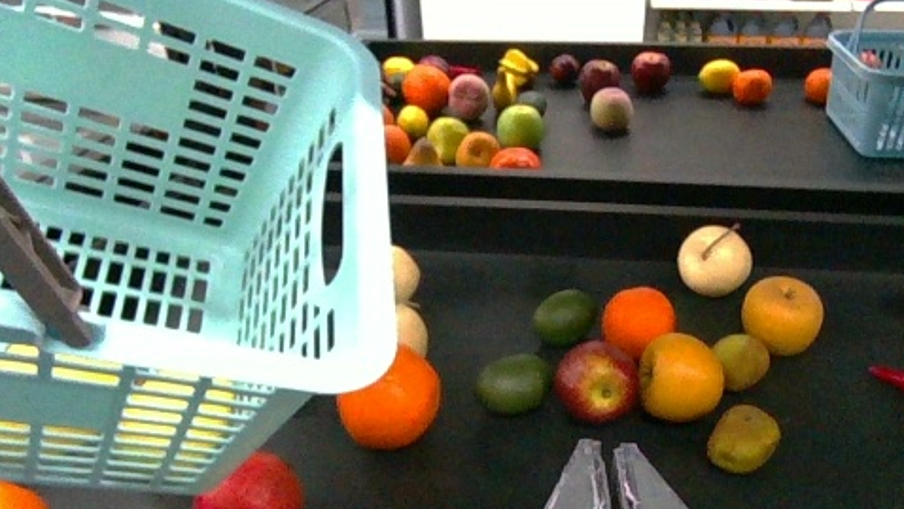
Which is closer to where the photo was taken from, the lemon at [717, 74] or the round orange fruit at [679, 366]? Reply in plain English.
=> The round orange fruit, it seems.
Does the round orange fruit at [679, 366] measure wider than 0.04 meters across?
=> yes
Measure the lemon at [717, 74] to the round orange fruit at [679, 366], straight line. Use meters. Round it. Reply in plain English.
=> 1.1 meters or so.
